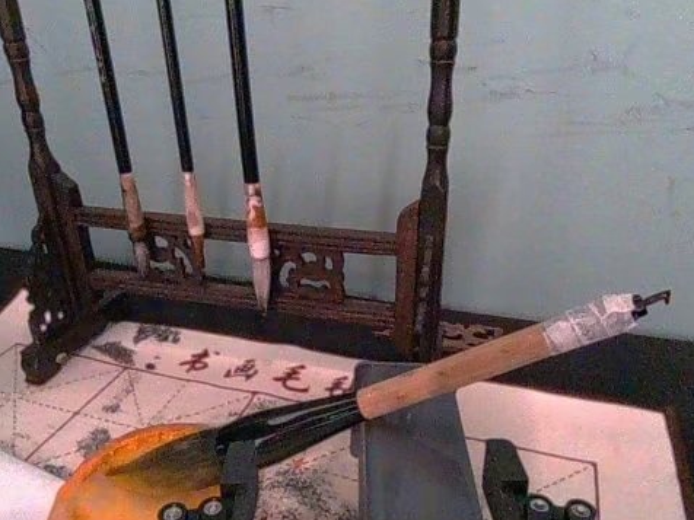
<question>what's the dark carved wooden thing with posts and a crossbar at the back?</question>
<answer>It's a stand for hanging calligraphy brushes.</answer>
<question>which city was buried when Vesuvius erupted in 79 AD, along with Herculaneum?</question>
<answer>Pompeii was buried in that eruption.</answer>
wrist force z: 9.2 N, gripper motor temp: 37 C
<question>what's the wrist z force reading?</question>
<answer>9.2 N</answer>
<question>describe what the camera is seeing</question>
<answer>A large brush with a light wooden handle rests across a grey object over calligraphy practice paper, with three thinner brushes hanging from a dark carved stand behind it and the gripper's fingers at the bottom edge.</answer>
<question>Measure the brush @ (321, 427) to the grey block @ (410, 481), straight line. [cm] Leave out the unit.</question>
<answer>4.4</answer>
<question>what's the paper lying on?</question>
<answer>a dark tabletop</answer>
